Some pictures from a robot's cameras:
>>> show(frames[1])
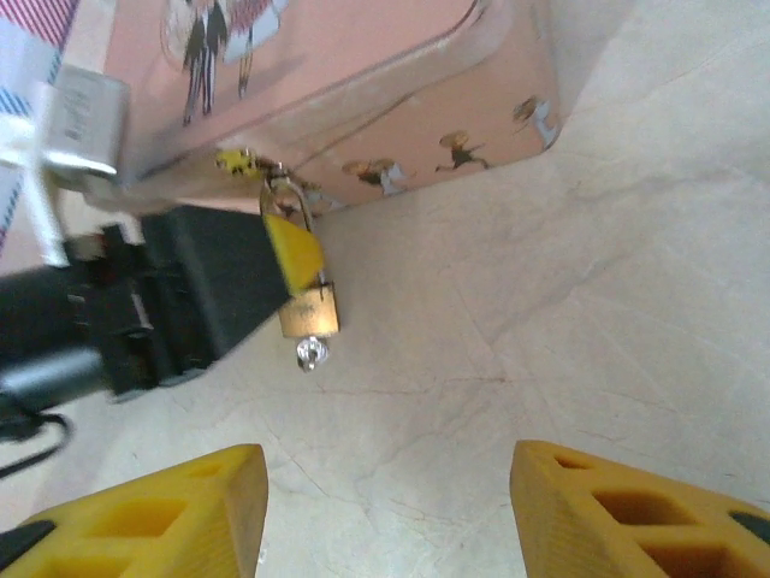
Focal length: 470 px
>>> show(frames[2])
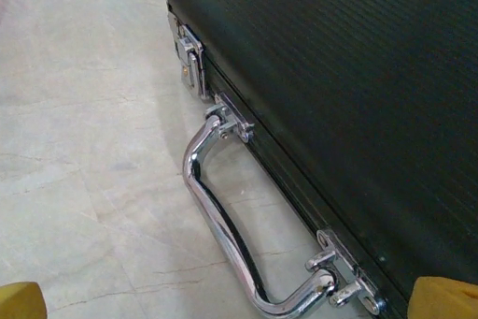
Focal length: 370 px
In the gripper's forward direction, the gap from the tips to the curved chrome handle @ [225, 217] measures 3 in.
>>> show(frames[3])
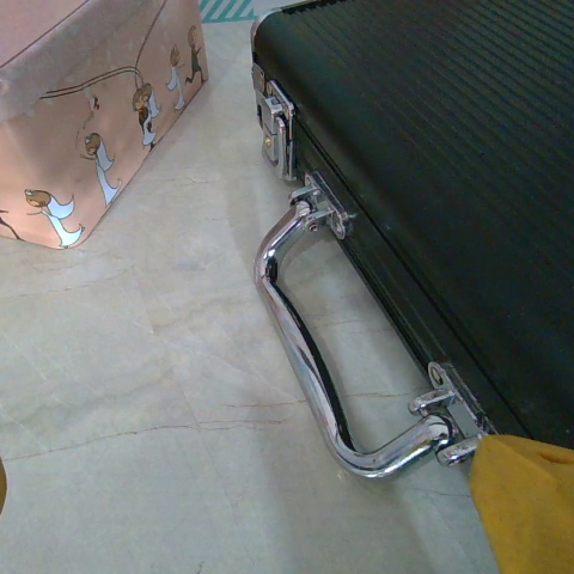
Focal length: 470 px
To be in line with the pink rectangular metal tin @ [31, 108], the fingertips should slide 3 in left.
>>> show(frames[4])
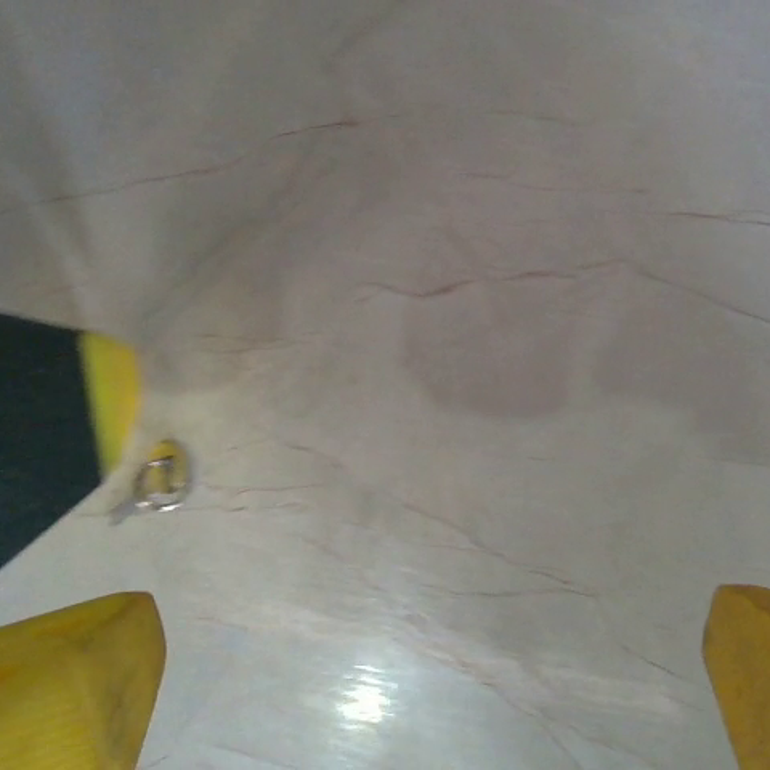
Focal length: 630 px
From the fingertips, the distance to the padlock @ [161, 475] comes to 5 in.
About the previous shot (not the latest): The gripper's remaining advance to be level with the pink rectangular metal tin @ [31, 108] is 5 in.
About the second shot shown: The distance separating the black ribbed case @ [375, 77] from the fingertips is 4 in.
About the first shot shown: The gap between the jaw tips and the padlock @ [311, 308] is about 6 in.
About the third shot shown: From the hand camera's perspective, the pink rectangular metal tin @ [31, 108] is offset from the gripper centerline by 2 in up.
